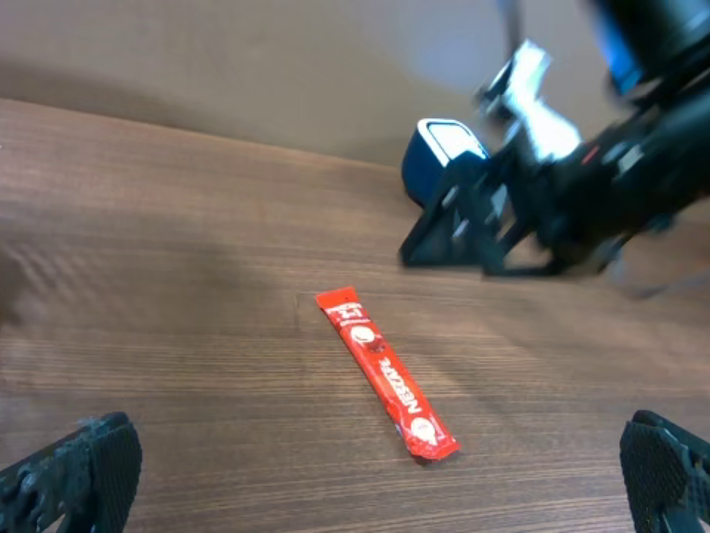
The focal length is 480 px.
Input: What's the as-the-crow-flies distance from the point at x=323, y=206 to the point at x=215, y=452, in centimeters?
Output: 30.2
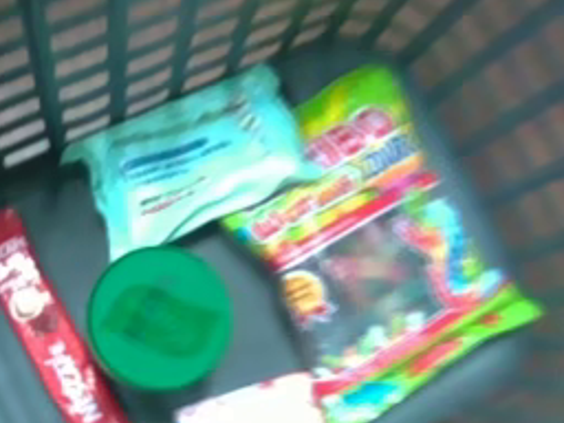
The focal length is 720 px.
Input: What's the as-the-crow-flies distance from the point at x=208, y=419 to the point at x=16, y=388, in centimeters?
Output: 10.5
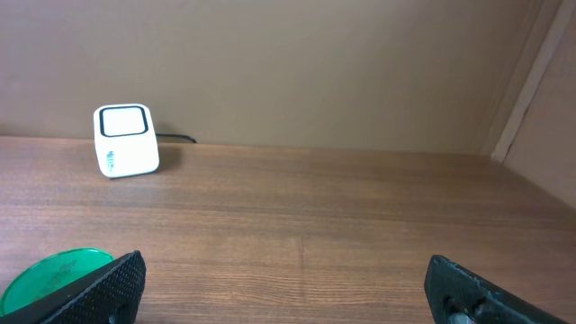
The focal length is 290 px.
Input: What's the as-the-crow-flies distance from the point at x=310, y=77 to the point at x=346, y=20, in centimeters?
Output: 12.2
